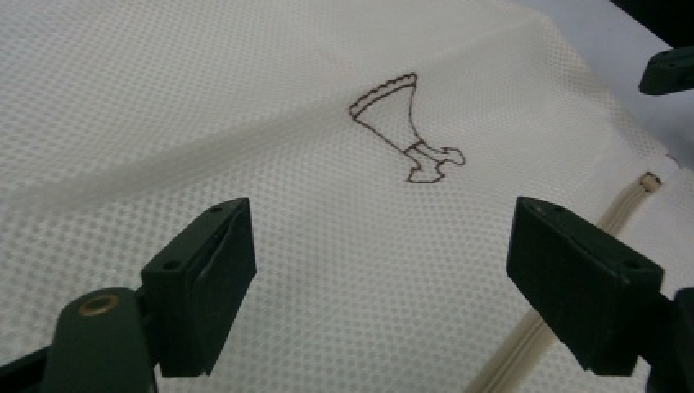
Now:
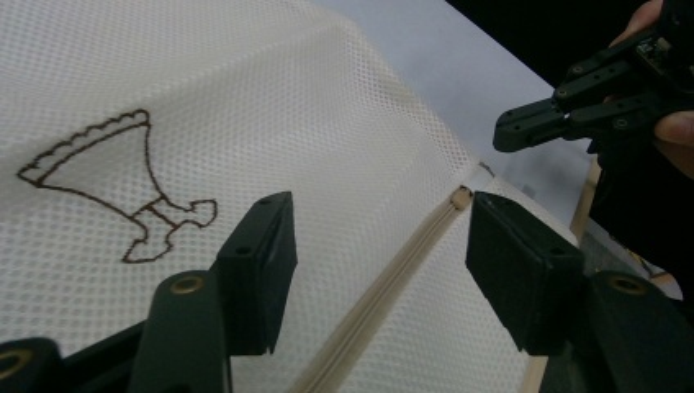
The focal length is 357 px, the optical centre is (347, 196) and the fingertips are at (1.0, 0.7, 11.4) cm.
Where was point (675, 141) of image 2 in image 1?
out of view
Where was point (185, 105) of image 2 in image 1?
[436, 74]
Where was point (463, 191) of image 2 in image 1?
[650, 177]
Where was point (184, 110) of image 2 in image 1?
[435, 78]
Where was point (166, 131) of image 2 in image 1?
[423, 93]
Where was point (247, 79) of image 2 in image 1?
[473, 59]
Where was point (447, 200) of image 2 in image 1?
[636, 182]
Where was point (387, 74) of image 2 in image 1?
[575, 63]
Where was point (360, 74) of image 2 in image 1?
[553, 63]
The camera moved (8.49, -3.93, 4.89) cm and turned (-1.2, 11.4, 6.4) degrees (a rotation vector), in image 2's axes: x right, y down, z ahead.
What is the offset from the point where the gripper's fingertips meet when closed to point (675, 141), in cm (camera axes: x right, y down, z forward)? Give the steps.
Same point in image 1: out of view, so can't triangulate
Depth ≈ 20.1 cm
Right of the camera ≈ 18.7 cm
Down from the camera ≈ -3.1 cm
From the fingertips = (right, down, depth) - fingertips = (18.7, -3.1, 20.1) - (1.0, 0.7, 11.4) = (17.7, -3.8, 8.7) cm
Between the fingers? no
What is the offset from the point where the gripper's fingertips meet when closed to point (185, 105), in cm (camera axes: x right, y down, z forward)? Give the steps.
Same point in image 1: (436, 74)
Lens distortion: small
Without the rotation = (436, 74) rotated by (1.2, -11.4, -6.4) degrees = (350, 64)
Disparity in x = 350 - 185 = 165 px
Pixels from centre = 350 - 347 = 3 px
Depth = (focal length * move right - pixels from centre * move ahead) / disparity = (357 * 8.49 - 3 * 4.89) / 165 = (3030.93 - 14.67) / 165 = 3016.26 / 165 = 18.3 cm
Right of the camera = (x - centre x) * depth / focal length = (185 - 347) * 18.3 / 357 = -8.3 cm
Down from the camera = (y - centre y) * depth / focal length = (105 - 196) * 18.3 / 357 = -4.7 cm
From the fingertips = (right, down, depth) - fingertips = (-8.3, -4.7, 18.3) - (1.0, 0.7, 11.4) = (-9.3, -5.4, 6.9) cm
Between the fingers? no
